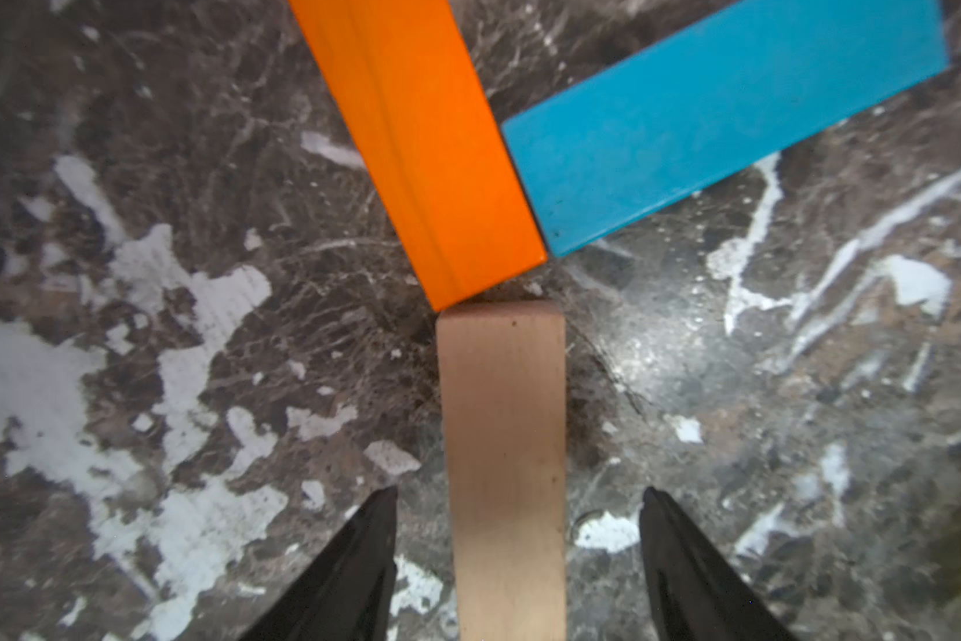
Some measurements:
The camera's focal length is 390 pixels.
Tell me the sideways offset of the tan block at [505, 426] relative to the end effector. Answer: left: 0.3 cm
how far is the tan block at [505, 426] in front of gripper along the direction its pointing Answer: ~0.7 cm
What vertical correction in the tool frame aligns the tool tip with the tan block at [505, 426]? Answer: up: 2.0 cm
